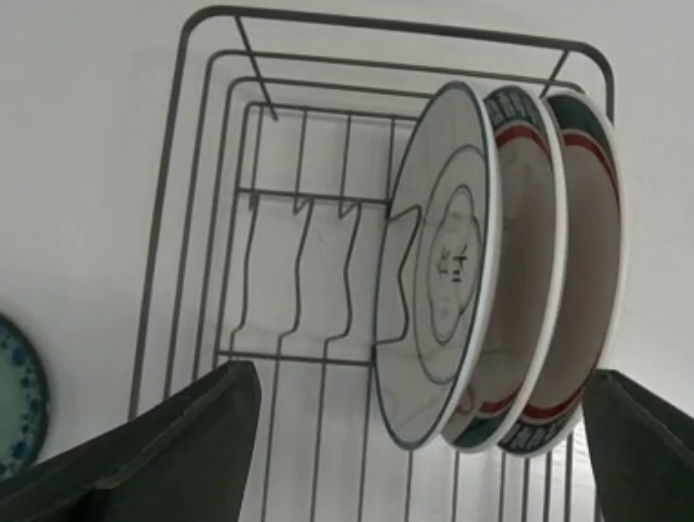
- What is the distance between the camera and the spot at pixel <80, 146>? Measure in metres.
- Measured from the camera, the spot at pixel <80, 146> is 0.523 m away.
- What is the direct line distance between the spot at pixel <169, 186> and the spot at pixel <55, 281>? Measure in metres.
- The spot at pixel <169, 186> and the spot at pixel <55, 281> sit about 0.100 m from each other.
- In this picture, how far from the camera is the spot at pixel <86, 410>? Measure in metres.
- Seen from the camera, the spot at pixel <86, 410> lies at a depth of 0.494 m.
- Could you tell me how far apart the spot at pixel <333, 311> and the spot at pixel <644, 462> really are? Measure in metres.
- The distance separating the spot at pixel <333, 311> and the spot at pixel <644, 462> is roughly 0.397 m.
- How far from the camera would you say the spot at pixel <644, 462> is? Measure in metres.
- The z-distance from the camera to the spot at pixel <644, 462> is 0.104 m.
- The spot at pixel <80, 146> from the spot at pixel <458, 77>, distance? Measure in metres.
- The direct distance between the spot at pixel <80, 146> and the spot at pixel <458, 77> works out to 0.271 m.
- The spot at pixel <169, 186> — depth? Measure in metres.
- The photo places the spot at pixel <169, 186> at a depth of 0.518 m.
